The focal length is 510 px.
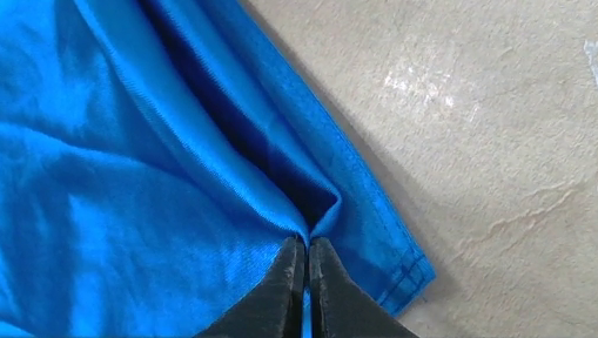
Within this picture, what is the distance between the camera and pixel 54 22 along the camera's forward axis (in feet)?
0.764

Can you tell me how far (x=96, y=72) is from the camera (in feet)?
0.710

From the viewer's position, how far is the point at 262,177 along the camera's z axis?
0.174 metres

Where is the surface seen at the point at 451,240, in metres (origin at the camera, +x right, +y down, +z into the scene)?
(0.046, 0.021, 0.151)

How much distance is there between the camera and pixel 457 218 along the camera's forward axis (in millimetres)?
150

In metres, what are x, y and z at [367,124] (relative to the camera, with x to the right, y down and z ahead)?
(0.022, -0.014, 0.164)

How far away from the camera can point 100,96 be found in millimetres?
215

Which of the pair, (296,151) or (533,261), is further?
(296,151)

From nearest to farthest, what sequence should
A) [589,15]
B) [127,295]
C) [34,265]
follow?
[589,15] < [127,295] < [34,265]

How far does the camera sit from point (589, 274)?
0.131m

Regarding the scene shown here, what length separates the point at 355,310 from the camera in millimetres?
89

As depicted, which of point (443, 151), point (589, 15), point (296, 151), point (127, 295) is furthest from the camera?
point (127, 295)

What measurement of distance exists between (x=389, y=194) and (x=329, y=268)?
5.4 cm

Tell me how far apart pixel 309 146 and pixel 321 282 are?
74mm

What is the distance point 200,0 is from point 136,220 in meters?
0.091

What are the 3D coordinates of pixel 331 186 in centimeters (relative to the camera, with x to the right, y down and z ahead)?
(1.1, 0.6, 16.5)

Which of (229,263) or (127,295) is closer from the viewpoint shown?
(229,263)

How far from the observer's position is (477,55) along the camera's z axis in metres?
0.145

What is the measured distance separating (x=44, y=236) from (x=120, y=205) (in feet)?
0.199

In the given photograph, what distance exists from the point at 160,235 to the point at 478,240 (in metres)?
0.123

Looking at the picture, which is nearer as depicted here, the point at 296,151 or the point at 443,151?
the point at 443,151

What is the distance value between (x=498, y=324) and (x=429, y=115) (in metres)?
0.065

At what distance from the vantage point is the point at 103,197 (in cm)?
22.2
